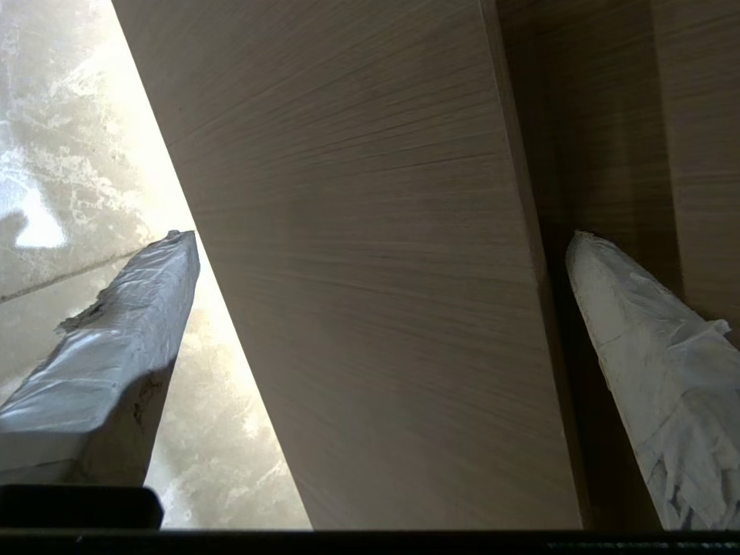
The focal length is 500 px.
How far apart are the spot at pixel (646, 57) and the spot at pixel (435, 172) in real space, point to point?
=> 5.1 cm
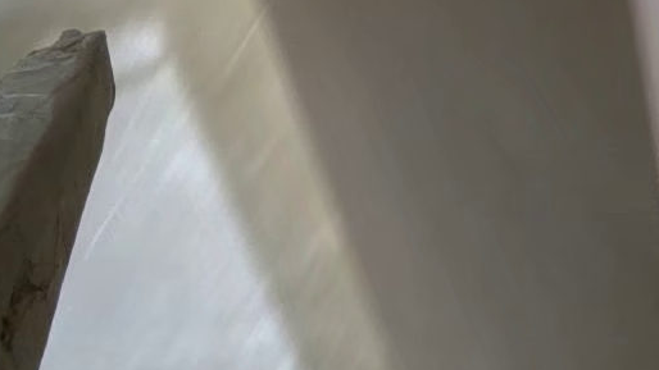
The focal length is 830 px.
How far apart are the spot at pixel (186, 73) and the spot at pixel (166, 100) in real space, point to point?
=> 2.1 cm
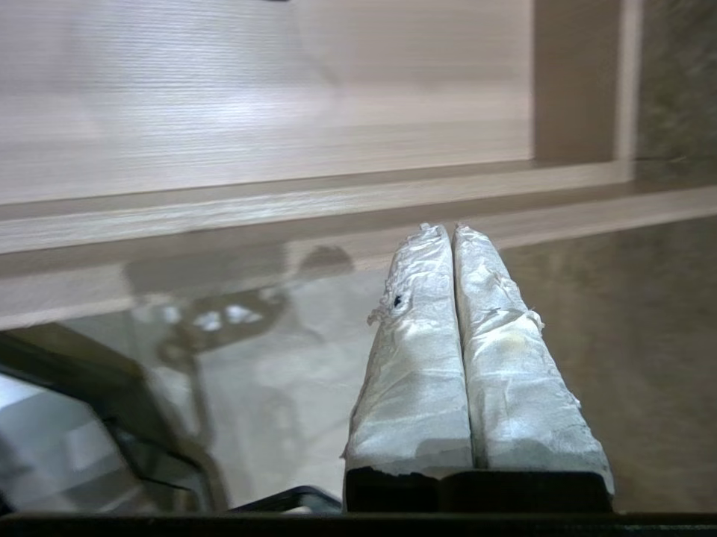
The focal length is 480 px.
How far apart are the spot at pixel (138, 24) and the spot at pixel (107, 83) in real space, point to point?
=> 5.0 cm
